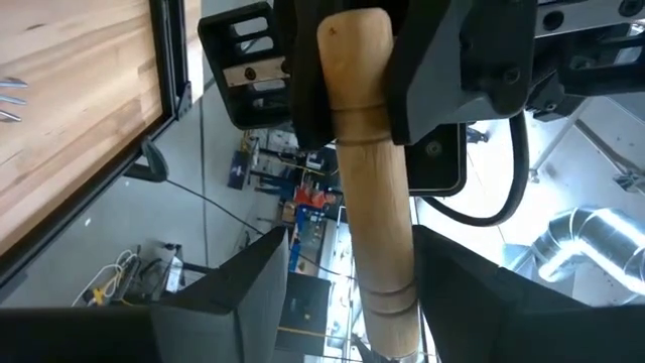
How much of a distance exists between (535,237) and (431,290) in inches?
110.64

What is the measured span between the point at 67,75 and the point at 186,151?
8.746ft

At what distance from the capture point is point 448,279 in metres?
0.080

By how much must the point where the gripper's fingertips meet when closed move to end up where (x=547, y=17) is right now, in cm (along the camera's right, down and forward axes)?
(7.1, -7.8, 0.6)

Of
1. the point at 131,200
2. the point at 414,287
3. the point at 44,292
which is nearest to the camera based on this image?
the point at 414,287

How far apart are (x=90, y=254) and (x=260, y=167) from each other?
3.713 metres

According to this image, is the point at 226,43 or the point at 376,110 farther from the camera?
the point at 226,43

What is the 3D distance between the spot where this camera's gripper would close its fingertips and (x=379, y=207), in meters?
0.029

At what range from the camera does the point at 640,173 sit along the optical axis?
85.18 inches

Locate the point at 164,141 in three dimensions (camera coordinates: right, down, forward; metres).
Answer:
(-1.167, -0.315, 2.449)

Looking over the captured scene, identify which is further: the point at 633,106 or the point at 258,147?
the point at 258,147

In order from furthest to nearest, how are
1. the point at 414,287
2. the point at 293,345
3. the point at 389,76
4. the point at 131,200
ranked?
1. the point at 293,345
2. the point at 131,200
3. the point at 414,287
4. the point at 389,76

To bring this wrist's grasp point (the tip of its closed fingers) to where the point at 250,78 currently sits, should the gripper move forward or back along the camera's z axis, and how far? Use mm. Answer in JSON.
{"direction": "forward", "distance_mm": 47}

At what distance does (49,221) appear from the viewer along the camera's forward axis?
391mm

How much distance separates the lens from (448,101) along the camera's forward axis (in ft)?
0.267

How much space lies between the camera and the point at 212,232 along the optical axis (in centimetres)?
421.4

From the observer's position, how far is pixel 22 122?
1.097ft

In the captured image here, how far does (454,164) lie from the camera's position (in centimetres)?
16.7

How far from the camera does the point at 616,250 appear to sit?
1.716 meters

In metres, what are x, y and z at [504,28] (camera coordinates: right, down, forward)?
(0.059, -0.049, 0.102)

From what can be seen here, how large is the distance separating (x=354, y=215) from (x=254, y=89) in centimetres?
11.3

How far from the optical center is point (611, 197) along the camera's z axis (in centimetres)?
233.5

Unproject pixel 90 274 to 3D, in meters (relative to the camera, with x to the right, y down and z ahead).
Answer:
(-1.367, 0.545, 1.923)

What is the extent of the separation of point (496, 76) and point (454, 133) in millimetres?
55

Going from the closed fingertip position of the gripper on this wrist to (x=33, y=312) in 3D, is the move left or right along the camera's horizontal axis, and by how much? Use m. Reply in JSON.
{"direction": "left", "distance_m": 0.041}

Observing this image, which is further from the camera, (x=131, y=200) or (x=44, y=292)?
(x=131, y=200)

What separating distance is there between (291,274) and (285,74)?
3.017m
